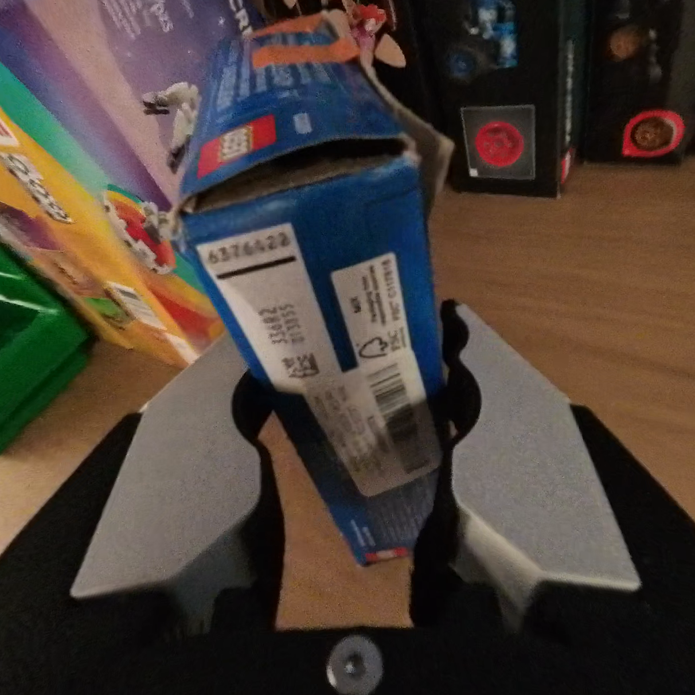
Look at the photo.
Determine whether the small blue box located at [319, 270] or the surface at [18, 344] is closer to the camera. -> Of the surface at [18, 344] and the small blue box located at [319, 270], the one nearer the lens is the small blue box located at [319, 270].
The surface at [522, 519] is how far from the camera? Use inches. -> The distance between the lens and the surface at [522, 519] is 2.7 inches.
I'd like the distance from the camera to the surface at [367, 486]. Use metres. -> The surface at [367, 486] has a depth from the camera of 0.122 metres.
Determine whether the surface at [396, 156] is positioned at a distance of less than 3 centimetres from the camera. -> no
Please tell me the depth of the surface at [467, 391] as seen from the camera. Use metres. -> From the viewpoint of this photo, the surface at [467, 391] is 0.099 metres away.
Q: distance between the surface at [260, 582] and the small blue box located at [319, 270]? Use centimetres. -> The 3D distance between the surface at [260, 582] and the small blue box located at [319, 270] comes to 16.6 centimetres.
